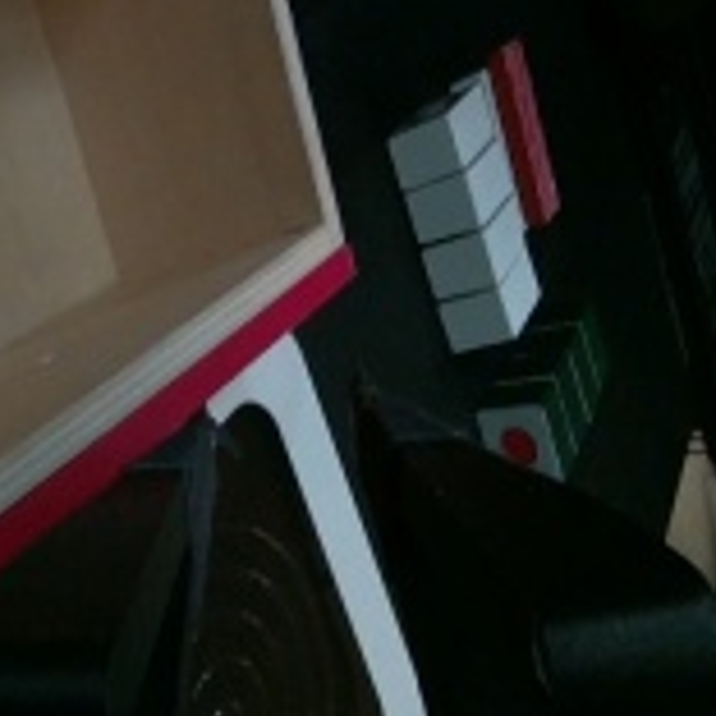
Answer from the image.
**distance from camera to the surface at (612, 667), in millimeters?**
It's 76 mm away.

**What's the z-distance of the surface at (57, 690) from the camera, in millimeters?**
Depth: 68 mm.

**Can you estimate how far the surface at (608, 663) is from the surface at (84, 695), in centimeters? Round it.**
Approximately 5 cm.

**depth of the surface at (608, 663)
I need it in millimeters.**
The surface at (608, 663) sits about 76 mm away.

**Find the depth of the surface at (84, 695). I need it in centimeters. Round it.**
The camera is 7 cm from the surface at (84, 695).

